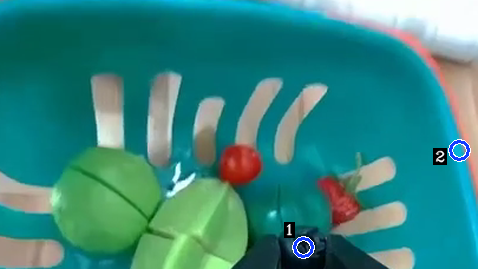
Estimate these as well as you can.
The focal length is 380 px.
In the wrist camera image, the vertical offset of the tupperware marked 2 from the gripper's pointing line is 0.8 centimeters up.
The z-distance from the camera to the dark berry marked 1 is 10.2 centimeters.
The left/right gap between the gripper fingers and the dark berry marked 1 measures 0.2 centimeters left.
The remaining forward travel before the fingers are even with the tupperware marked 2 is 9.0 centimeters.
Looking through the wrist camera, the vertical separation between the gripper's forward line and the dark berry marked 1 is 0.6 centimeters up.
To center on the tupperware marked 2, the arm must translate right.
